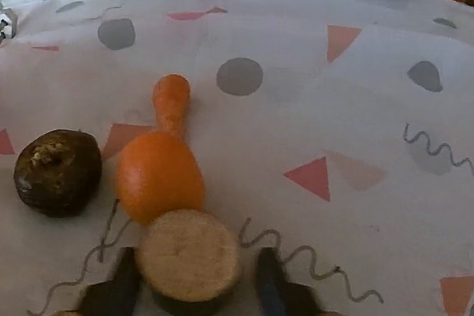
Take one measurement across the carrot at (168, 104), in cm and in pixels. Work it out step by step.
Real size: about 2.0 cm
Edges: (152, 102), (187, 108)
Apparent size = sqrt((187 - 152)^2 + (108 - 102)^2) = 36 px
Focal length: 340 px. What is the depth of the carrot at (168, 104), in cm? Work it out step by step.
Distance from the camera = focal length * real size / apparent size = 340 * 2.0 / 36 = 18.9 cm
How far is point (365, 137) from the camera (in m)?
0.173
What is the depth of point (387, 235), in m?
0.134
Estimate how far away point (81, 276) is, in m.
0.131
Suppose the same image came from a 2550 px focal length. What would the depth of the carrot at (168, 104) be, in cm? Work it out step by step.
Distance from the camera = focal length * real size / apparent size = 2550 * 2.0 / 36 = 141.7 cm
